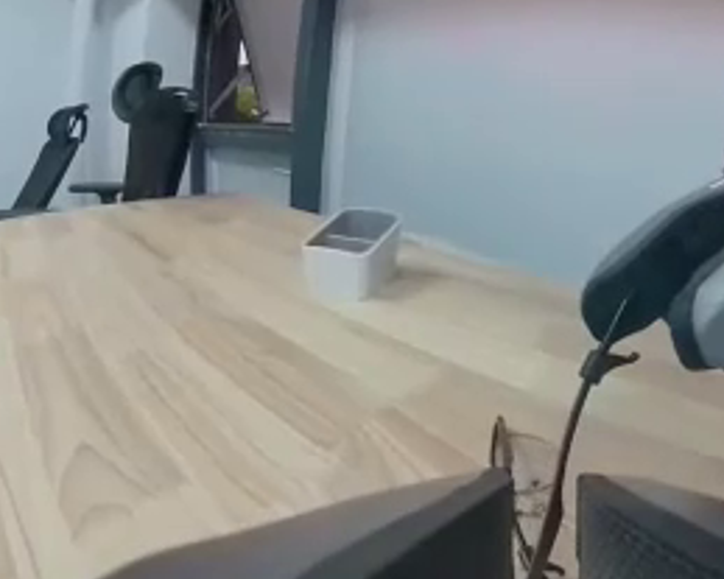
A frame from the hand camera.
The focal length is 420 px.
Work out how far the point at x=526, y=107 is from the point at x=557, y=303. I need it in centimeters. 69.8 cm
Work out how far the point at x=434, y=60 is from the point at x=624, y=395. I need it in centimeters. 116.3 cm
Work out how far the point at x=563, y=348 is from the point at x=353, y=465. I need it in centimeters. 25.8 cm
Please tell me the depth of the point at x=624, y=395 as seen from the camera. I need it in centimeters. 31.3 cm
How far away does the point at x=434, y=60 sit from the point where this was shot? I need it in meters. 1.170 m
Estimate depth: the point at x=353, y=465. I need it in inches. 10.8 in
